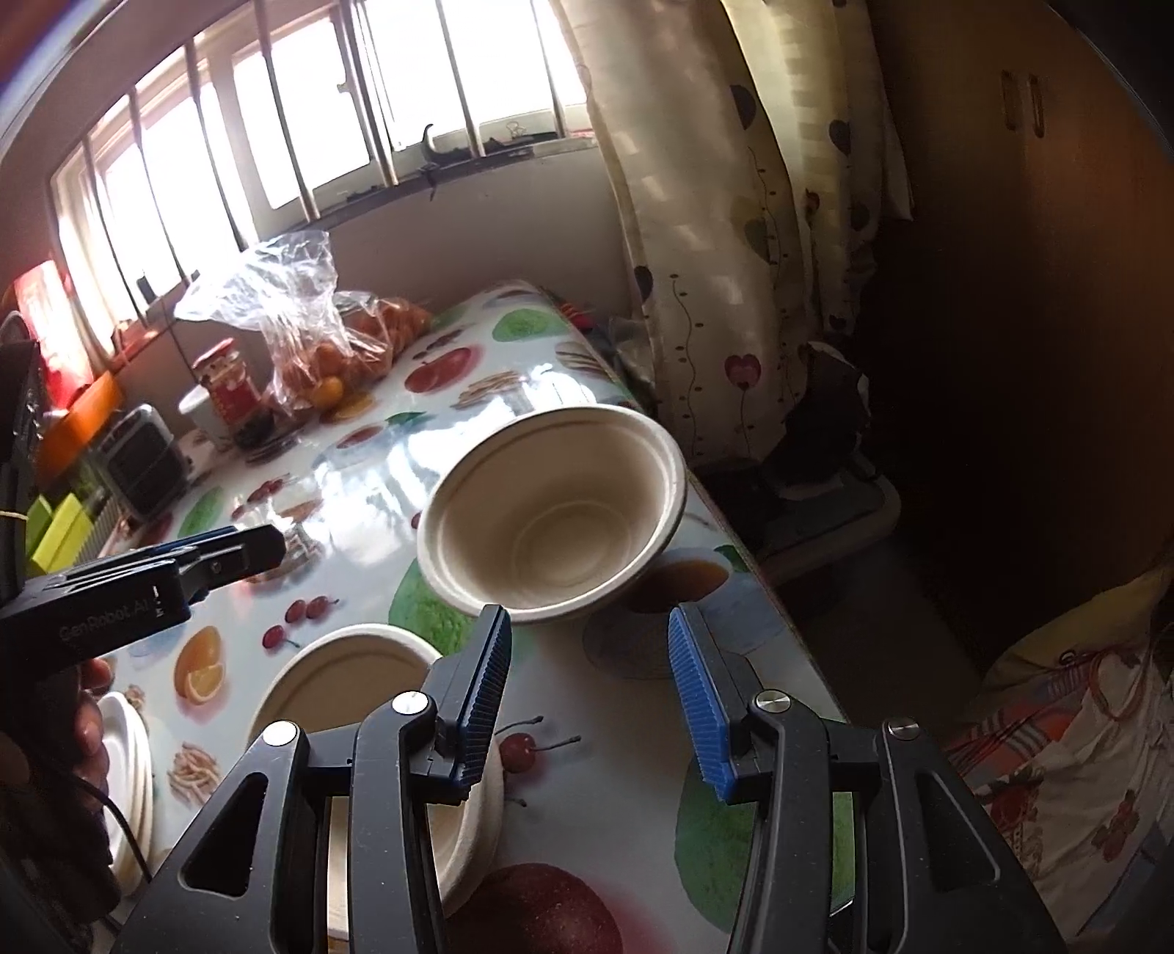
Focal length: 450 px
Input: Am I right that the bowl at pixel x=556, y=511 is wider than 10 cm?
Output: yep
Input: Camera-to-bowl at pixel x=556, y=511 range?
Output: 25.7 cm
